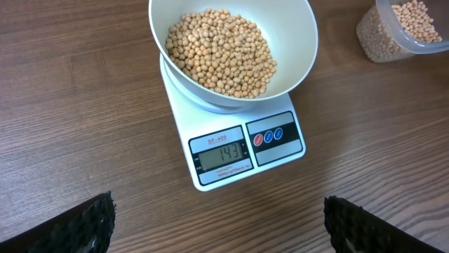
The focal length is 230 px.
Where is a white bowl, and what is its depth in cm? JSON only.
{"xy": [283, 17], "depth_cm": 26.7}
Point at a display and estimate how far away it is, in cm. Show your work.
Position in the image: (215, 157)
Edges: (201, 162), (241, 149)
Apparent size = sqrt((241 - 201)^2 + (162 - 149)^2) = 42 px
True size ≈ 5.0 cm
Distance = focal length * true size / apparent size = 230 * 5.0 / 42 = 27.4 cm
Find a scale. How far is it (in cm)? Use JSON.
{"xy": [240, 140], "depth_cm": 27.5}
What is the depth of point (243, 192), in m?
0.280
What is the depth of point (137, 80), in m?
0.283
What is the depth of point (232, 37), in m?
0.267
